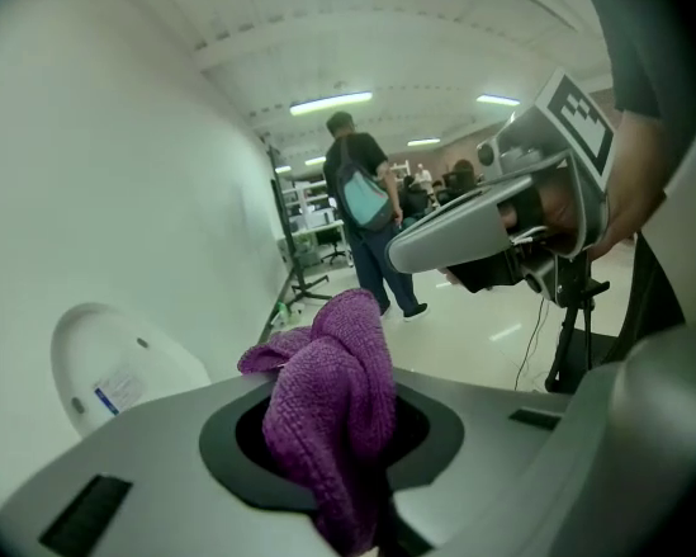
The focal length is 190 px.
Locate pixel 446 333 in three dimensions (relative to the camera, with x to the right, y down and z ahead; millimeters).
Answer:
(745, 413, 1350)

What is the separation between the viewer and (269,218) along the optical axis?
2.68 m

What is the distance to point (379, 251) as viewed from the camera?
4.351ft

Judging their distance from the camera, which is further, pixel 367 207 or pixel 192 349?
pixel 367 207

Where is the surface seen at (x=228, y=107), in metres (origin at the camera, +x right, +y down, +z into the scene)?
(-1.479, -2.178, 1.622)

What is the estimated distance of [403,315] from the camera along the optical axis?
1.60m

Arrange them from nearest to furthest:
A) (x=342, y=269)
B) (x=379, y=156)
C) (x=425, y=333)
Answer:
(x=379, y=156)
(x=425, y=333)
(x=342, y=269)

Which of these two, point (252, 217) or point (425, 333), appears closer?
point (425, 333)

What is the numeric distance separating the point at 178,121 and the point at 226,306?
4.411 feet

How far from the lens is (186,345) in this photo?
71.3cm

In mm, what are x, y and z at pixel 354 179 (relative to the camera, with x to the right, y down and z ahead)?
(46, -610, 1093)

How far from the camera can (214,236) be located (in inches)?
46.27

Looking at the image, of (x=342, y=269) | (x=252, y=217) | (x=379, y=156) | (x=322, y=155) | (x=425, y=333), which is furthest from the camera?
(x=322, y=155)

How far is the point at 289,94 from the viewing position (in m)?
2.13

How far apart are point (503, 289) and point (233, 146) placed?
330.2cm

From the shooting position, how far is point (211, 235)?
1123 millimetres

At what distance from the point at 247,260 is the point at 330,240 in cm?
199.8

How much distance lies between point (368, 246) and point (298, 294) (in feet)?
3.95

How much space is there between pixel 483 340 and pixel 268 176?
3.91m

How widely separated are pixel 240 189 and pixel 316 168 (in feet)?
12.25

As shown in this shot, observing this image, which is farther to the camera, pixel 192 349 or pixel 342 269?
pixel 342 269

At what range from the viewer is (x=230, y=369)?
1.00 metres

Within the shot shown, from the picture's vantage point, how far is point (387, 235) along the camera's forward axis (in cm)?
126.4
